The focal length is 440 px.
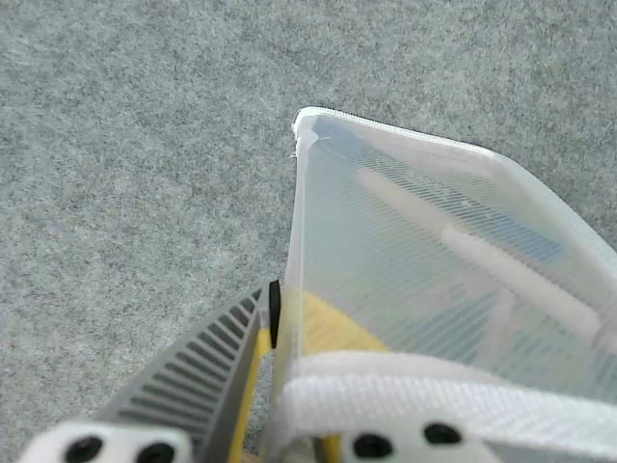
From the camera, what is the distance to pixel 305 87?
0.255 meters

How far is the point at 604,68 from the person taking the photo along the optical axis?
275 millimetres

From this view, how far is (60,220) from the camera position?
0.820 feet

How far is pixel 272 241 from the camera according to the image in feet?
0.868

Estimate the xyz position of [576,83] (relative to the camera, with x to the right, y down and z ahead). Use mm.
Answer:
(173, -89, 274)

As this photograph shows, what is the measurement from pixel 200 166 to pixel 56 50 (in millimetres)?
96

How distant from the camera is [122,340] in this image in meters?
0.262

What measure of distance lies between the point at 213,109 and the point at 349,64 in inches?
3.28

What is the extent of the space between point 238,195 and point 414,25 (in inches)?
5.63

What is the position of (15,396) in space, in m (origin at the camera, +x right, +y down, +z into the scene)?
(-0.167, 0.101, 0.259)

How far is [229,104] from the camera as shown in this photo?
0.252 m

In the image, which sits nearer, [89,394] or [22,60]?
[22,60]

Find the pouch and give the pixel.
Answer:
(433, 261)

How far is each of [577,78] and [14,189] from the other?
0.341 m

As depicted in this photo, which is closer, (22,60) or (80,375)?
(22,60)

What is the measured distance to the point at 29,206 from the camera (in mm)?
247

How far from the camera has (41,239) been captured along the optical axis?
0.820 ft
